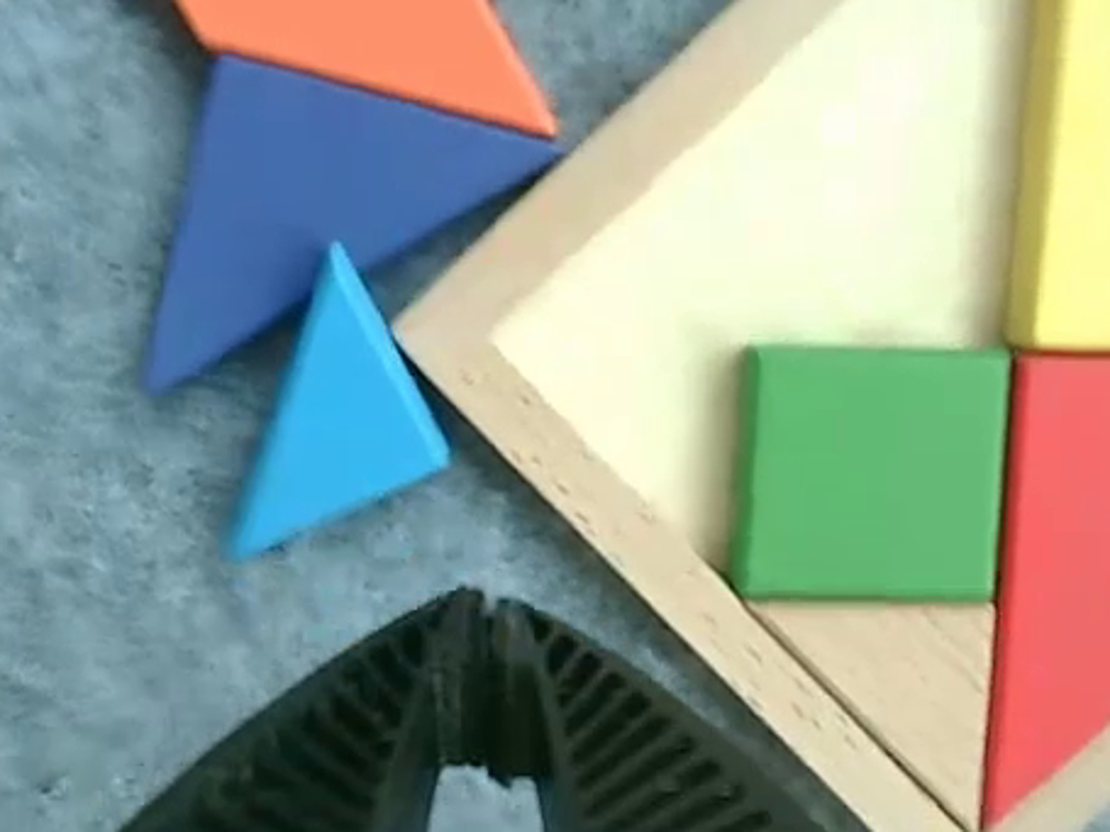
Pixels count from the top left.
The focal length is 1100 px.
If every pixel's x is replaced by image width minus x, does the green square then sit to the left or right of the dark blue triangle at (303, 196)? Left
If the picture were mirrored horizontally, on which side of the green square would the dark blue triangle at (303, 196) show up, right or left? Right
What sign is the light blue triangle at (335, 403)'s horizontal offset from centre if leftward counts as positive, negative or positive? Positive
If a scanner read this picture from top to bottom, which of the dark blue triangle at (303, 196) or the green square would get scanned first? The dark blue triangle
What sign is the light blue triangle at (335, 403)'s horizontal offset from centre if leftward counts as positive, positive or negative? Positive
